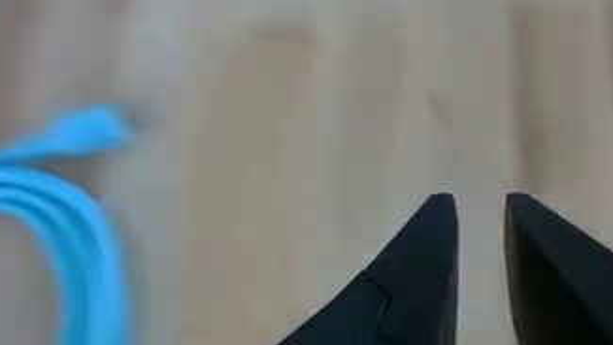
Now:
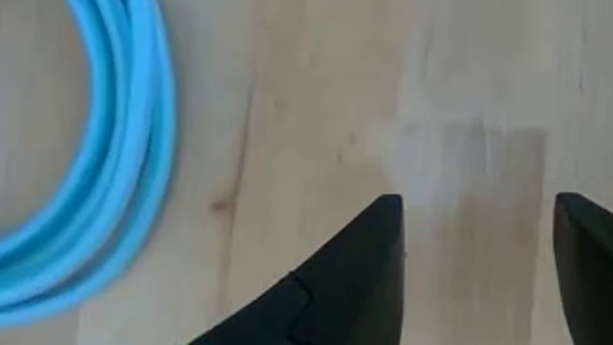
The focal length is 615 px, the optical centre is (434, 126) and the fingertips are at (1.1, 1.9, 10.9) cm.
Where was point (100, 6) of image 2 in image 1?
[71, 244]
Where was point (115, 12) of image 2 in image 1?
[84, 249]
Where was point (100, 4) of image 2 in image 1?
[72, 243]
